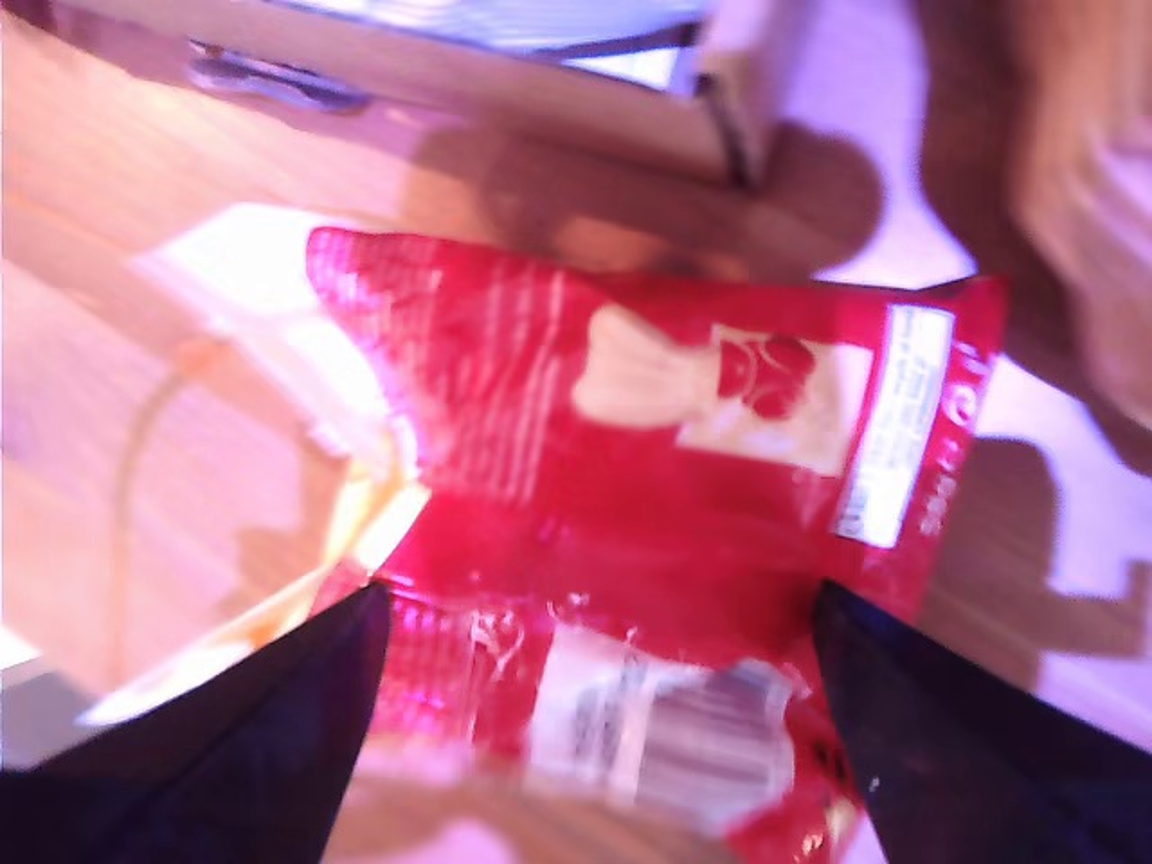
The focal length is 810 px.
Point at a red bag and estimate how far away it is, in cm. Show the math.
Position in the image: (650, 454)
Edge pixels: (615, 801), (656, 275)
Size in the image = sqrt((656 - 615)^2 + (801 - 275)^2) = 528 px
Real size ≈ 7.9 cm
Depth = focal length * real size / size in the image = 810 * 7.9 / 528 = 12.1 cm
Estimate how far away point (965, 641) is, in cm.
14.7
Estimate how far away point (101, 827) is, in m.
0.07
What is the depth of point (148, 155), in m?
0.17
